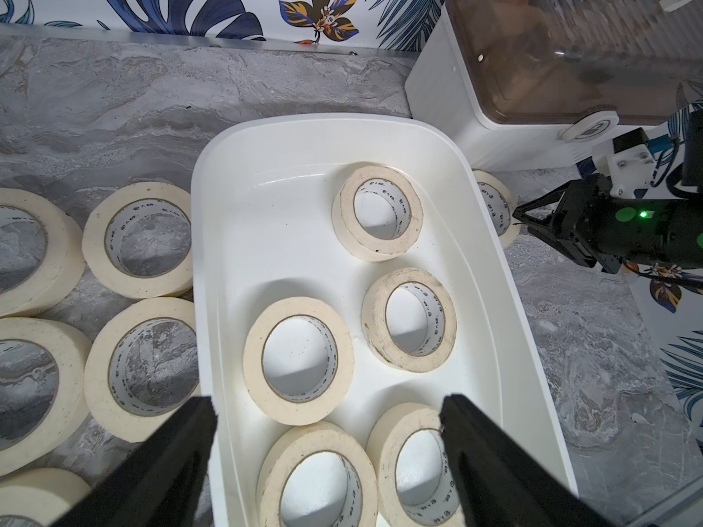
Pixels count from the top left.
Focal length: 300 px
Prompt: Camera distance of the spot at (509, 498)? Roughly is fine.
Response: 72 millimetres

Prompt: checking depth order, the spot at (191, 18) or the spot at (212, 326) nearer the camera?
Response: the spot at (212, 326)

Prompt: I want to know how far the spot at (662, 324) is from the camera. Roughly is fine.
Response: 539 millimetres

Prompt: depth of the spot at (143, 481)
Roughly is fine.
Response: 64 millimetres

